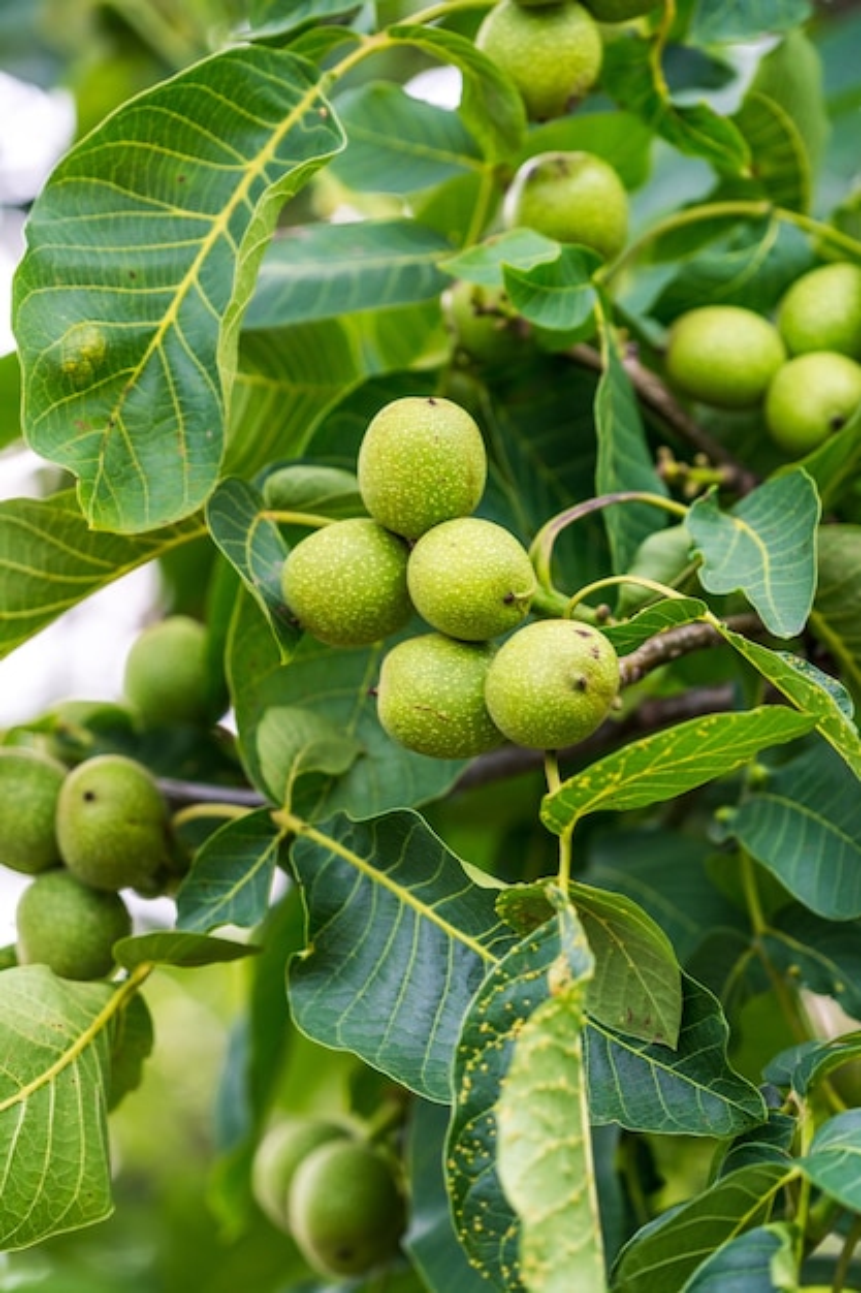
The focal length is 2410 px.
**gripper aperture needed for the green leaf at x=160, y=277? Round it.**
0.07 m

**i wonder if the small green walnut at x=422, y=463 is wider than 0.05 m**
no

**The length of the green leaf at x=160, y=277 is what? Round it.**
0.16 m

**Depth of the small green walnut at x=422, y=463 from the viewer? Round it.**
0.72 m

